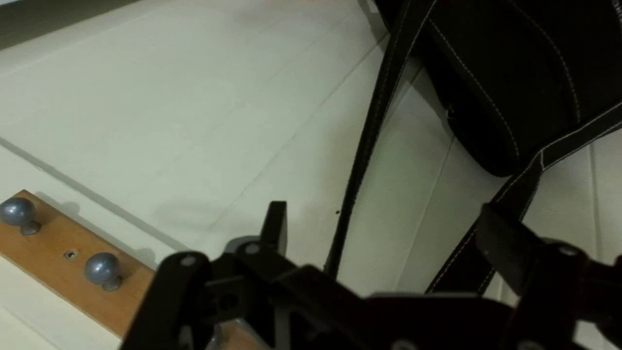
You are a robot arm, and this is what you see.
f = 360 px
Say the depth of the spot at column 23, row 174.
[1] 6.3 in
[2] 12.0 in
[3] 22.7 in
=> 2
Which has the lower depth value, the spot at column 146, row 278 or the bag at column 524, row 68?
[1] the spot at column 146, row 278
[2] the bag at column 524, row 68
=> 1
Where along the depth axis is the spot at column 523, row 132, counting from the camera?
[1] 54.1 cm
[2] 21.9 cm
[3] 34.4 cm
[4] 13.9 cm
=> 3
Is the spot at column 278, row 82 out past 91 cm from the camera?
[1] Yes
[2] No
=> 2
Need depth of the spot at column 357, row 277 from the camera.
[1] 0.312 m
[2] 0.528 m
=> 1
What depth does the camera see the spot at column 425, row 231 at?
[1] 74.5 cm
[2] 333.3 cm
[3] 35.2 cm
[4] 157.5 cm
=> 3
